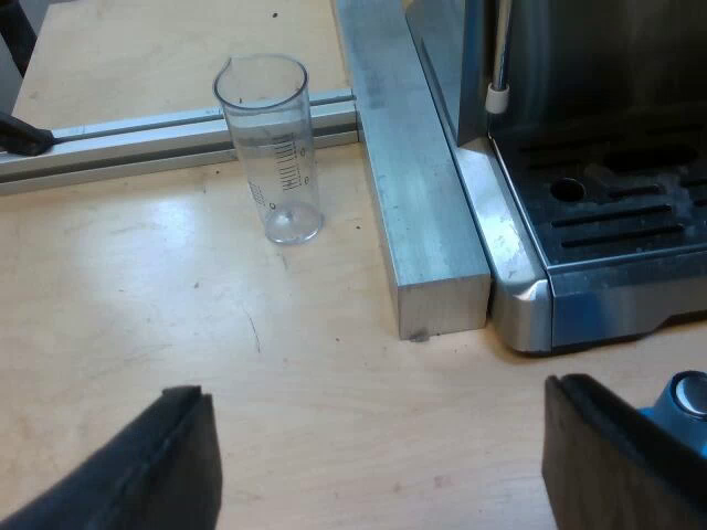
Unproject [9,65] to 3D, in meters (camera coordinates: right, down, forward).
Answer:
(-0.335, -0.205, 0.639)

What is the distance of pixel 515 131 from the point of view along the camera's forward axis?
0.42m

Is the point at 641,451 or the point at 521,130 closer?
the point at 641,451

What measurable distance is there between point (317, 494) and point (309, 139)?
202mm

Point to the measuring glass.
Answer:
[273,149]

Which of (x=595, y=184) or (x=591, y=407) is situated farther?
(x=595, y=184)

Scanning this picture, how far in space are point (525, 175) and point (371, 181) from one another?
0.10m

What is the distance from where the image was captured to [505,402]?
0.36m

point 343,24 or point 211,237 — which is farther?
point 343,24

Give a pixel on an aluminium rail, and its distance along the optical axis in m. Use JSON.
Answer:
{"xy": [133, 144], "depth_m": 0.481}

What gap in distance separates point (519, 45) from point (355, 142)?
0.546 feet

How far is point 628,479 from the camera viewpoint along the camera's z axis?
0.09 metres

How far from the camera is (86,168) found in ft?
1.63

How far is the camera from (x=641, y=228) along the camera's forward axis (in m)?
0.36

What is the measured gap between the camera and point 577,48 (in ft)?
1.25

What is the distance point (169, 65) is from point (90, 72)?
0.232 ft

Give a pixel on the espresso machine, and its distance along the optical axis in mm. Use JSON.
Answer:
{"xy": [597, 166], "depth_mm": 393}

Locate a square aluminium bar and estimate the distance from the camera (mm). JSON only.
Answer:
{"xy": [414, 210], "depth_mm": 388}

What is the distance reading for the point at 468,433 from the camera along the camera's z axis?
35.4cm

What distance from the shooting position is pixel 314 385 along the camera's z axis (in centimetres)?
37.9

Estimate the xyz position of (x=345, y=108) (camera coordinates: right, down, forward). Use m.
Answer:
(-0.013, -0.127, 0.492)

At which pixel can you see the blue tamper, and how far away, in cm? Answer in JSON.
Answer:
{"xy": [683, 400], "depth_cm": 28.2}
